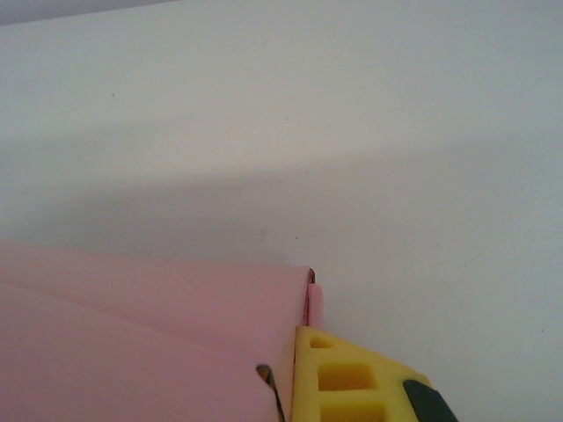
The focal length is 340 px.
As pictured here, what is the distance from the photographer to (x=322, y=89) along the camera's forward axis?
0.271 m

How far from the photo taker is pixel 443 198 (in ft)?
0.664

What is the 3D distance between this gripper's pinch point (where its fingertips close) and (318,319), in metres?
0.073

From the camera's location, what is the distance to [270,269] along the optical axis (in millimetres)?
187

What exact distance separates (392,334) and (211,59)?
27.2cm

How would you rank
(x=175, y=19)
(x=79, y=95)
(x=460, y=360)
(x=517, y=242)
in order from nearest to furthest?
(x=460, y=360) < (x=517, y=242) < (x=79, y=95) < (x=175, y=19)

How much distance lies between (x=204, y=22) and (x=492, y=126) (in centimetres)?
28.6

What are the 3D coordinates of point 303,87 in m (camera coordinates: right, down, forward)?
(0.016, -0.098, 0.274)

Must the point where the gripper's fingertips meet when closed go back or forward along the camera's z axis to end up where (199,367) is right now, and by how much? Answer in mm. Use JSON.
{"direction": "back", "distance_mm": 25}

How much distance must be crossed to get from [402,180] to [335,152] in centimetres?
4.7

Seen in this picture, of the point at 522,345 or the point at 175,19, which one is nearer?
the point at 522,345

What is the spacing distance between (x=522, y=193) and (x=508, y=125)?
5.9cm

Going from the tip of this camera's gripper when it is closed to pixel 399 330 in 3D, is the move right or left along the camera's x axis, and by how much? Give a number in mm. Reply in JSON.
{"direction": "right", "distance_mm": 54}

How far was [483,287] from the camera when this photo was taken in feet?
0.557

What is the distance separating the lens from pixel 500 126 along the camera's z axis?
0.230 meters

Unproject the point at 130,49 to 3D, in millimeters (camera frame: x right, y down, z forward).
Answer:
(-149, -157, 333)

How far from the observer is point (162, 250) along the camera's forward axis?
7.90 inches

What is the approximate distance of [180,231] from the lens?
20.7cm

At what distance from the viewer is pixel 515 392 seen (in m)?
0.143

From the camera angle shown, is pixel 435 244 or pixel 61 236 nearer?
pixel 435 244

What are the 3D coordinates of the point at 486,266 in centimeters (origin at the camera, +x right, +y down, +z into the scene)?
(10.5, 2.9, 17.6)

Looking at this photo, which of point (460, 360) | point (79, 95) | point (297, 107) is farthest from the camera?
point (79, 95)

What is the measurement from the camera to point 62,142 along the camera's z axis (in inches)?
10.39

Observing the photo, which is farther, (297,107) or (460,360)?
(297,107)

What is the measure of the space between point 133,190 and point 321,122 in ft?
0.456

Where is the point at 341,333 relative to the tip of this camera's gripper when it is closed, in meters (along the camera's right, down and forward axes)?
(0.027, 0.023, 0.070)

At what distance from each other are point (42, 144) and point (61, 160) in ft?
0.097
